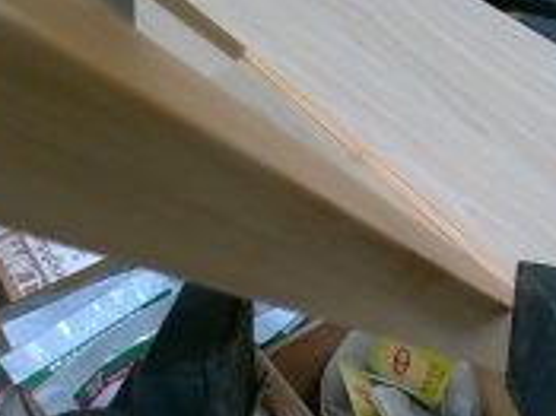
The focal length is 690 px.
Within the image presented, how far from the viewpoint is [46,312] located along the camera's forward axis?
23.9 cm

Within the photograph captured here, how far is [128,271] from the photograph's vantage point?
0.817ft

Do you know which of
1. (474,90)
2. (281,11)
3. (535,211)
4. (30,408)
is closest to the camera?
(30,408)

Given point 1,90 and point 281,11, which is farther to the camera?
point 281,11

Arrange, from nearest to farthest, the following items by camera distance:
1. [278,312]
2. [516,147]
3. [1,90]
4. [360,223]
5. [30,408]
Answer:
[1,90], [360,223], [30,408], [278,312], [516,147]

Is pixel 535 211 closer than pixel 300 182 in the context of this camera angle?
No

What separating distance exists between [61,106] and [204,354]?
1.45 inches

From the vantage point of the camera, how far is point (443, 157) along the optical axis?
0.413 m

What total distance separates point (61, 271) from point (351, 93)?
0.782ft

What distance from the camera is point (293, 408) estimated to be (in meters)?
0.221

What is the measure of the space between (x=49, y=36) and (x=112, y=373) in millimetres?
201

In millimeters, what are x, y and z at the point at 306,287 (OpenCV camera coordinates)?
(3, 8, 70)

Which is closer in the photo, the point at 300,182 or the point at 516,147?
the point at 300,182

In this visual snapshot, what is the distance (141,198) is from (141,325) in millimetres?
190

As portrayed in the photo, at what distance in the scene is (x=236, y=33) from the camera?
512mm

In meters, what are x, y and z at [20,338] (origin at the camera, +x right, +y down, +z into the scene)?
(-0.086, 0.044, 0.235)

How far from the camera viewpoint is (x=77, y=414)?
7.0 centimetres

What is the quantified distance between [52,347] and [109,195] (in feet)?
0.634

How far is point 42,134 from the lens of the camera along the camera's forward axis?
4.5 centimetres

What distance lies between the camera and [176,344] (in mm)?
76

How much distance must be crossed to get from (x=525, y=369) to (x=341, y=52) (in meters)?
0.423

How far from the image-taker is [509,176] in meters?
0.400

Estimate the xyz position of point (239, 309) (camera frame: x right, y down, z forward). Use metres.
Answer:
(-0.005, 0.013, 0.087)
